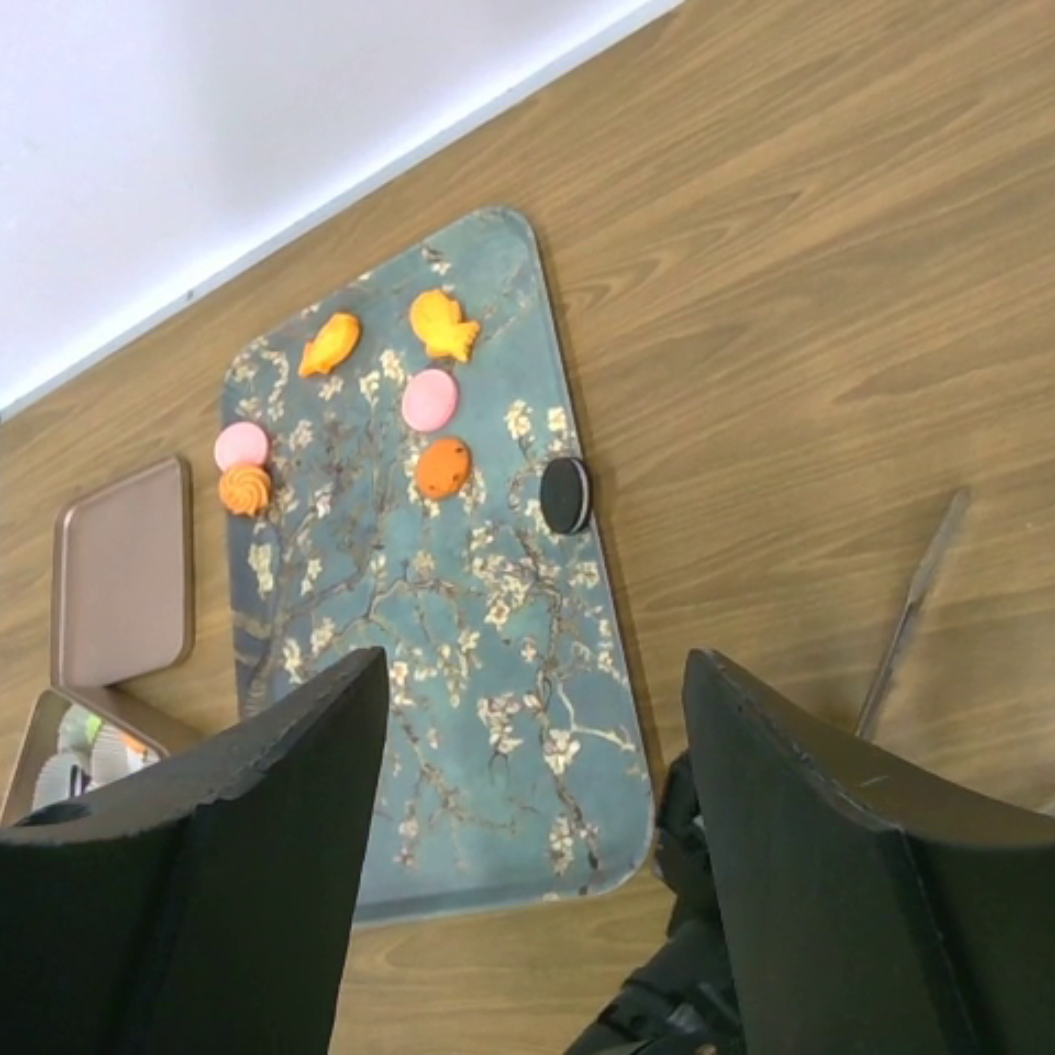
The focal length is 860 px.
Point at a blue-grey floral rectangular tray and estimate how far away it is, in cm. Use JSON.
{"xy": [515, 801], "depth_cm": 51.0}
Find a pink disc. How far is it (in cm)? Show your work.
Location: (431, 394)
Edges: (430, 370), (430, 429)
Apparent size = 429 - 370 = 59 px
Physical size: about 4.2 cm
Depth = focal length * physical size / apparent size = 860 * 4.2 / 59 = 61.2 cm
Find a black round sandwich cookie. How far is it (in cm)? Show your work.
Location: (563, 500)
Edges: (565, 458), (565, 532)
Apparent size = 532 - 458 = 74 px
Physical size: about 4.3 cm
Depth = focal length * physical size / apparent size = 860 * 4.3 / 74 = 50.0 cm
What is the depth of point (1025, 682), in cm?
39.3
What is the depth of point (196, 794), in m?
0.078
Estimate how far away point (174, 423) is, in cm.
75.9
